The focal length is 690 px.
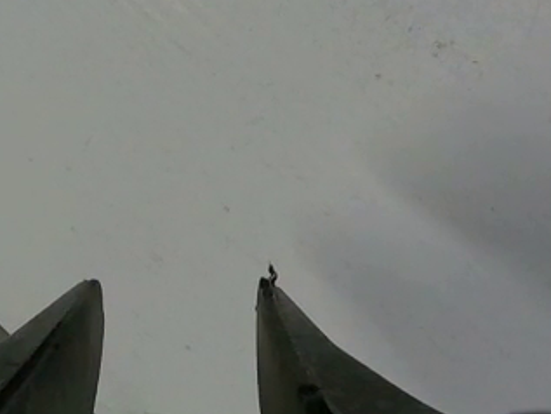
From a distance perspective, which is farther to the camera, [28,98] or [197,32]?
[28,98]

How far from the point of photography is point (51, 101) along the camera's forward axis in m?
0.234

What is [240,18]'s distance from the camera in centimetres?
18.8

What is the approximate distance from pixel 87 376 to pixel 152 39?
112 millimetres

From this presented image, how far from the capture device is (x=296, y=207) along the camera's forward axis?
212 millimetres

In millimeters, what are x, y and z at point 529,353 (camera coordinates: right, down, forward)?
(72, 42, 203)

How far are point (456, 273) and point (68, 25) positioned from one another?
0.141 metres

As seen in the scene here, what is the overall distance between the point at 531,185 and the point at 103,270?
6.44 inches

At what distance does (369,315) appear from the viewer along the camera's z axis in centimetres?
22.1

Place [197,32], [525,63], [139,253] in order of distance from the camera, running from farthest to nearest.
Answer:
1. [139,253]
2. [197,32]
3. [525,63]

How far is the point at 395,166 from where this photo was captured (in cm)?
19.1

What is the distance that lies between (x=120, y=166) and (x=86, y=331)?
118mm

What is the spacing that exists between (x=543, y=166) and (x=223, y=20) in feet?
0.299

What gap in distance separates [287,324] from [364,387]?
0.091 ft

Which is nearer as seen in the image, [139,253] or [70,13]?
[70,13]

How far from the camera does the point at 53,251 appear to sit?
0.278 m

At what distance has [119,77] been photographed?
0.708 feet

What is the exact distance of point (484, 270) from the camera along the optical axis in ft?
0.640

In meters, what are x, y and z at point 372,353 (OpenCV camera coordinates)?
(0.031, 0.048, 0.229)

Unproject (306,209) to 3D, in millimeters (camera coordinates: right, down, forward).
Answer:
(9, 1, 211)

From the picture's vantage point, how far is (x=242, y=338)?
25.3 cm

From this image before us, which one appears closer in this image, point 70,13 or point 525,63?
point 525,63

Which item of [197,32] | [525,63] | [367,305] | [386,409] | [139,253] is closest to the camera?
[386,409]
